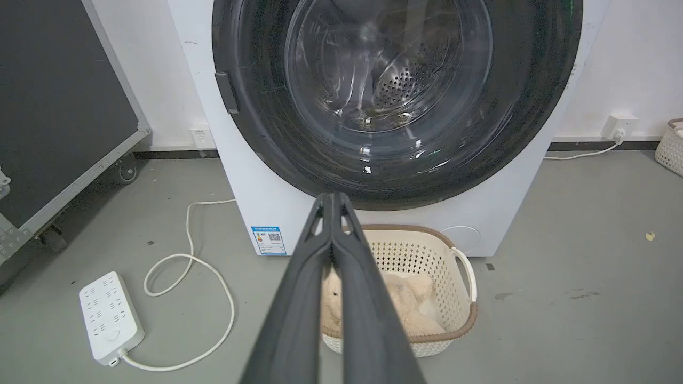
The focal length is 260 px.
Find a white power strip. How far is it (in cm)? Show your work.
Location: (110, 316)
Edge pixels: (86, 329), (134, 310)
Span in pixels = √((134 - 86)² + (329 - 310)²) = 52 px
Actual span ≈ 11.0 cm
Depth = focal length · actual span / span in pixels = 260 · 11.0 / 52 = 55.0 cm
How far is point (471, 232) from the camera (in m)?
0.59
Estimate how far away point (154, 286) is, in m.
0.68
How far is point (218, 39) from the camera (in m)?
0.34
